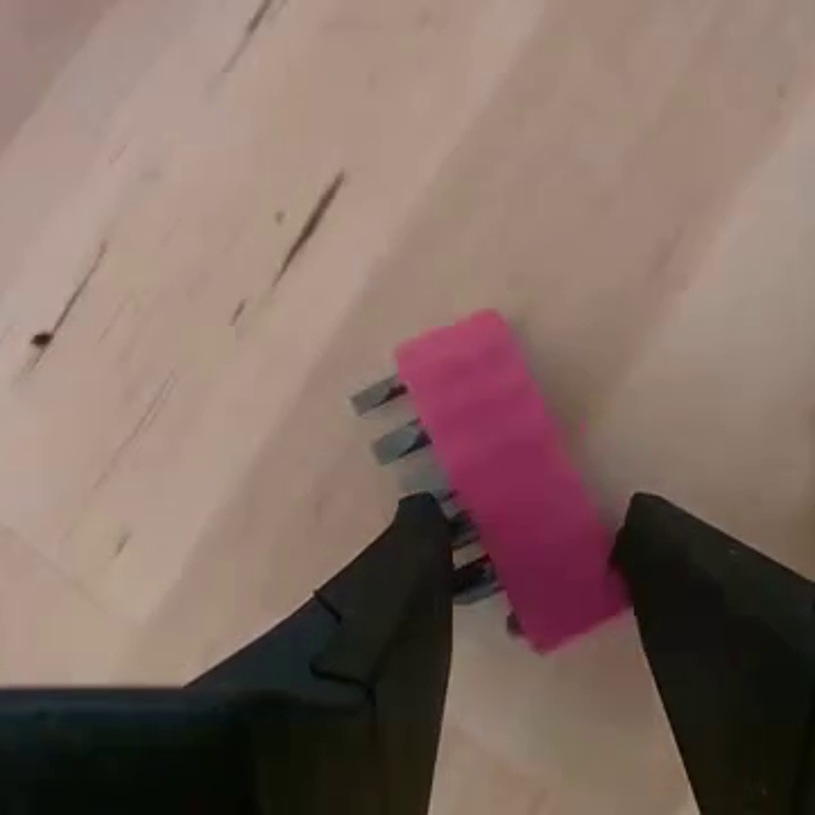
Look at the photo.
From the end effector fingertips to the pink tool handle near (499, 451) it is 2 centimetres.
